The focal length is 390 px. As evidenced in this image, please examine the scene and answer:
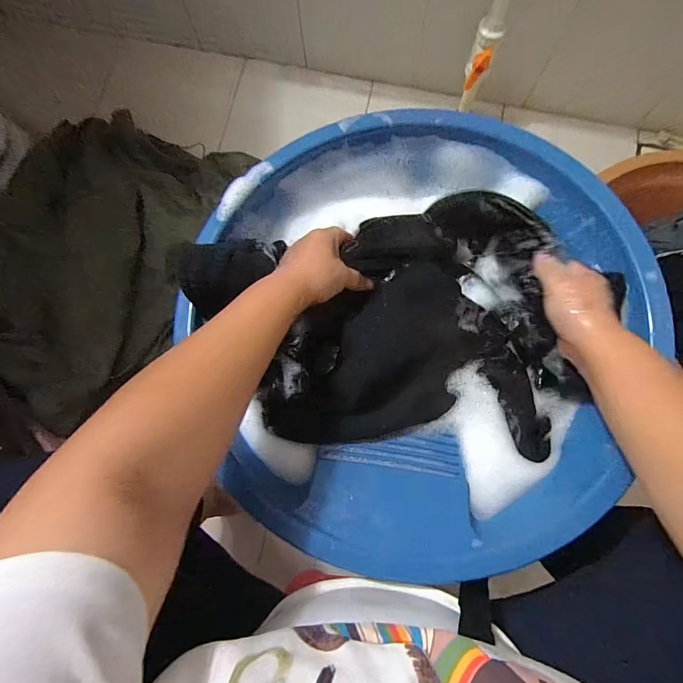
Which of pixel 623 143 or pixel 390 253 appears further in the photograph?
pixel 623 143

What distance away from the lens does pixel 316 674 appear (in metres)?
0.192

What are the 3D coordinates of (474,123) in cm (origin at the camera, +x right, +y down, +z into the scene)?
(15.4, -25.1, 44.8)

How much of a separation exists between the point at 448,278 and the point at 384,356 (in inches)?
4.52

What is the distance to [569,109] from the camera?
0.825 meters

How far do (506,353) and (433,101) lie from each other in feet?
2.341

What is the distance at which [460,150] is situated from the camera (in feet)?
1.533

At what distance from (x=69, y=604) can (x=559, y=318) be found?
1.318 feet

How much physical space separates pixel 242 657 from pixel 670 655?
336 mm

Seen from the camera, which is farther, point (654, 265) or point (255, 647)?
point (654, 265)

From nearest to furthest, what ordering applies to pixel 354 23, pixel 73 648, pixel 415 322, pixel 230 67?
pixel 73 648 → pixel 415 322 → pixel 354 23 → pixel 230 67

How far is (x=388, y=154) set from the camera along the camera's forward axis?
0.487 m

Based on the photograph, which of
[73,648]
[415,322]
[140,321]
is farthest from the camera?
[140,321]

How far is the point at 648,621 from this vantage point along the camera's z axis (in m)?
0.321

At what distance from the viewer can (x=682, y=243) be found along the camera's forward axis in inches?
28.09

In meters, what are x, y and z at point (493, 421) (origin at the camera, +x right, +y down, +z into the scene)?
(0.159, 0.084, 0.403)

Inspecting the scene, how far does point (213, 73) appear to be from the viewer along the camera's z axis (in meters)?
0.936

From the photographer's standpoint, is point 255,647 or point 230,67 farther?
point 230,67

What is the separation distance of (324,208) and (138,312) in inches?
15.28

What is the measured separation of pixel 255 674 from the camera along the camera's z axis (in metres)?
0.188

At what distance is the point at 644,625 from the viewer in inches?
12.63

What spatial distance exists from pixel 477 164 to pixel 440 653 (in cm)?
47.7

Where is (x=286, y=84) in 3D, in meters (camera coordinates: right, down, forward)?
(-0.127, -0.588, 0.894)
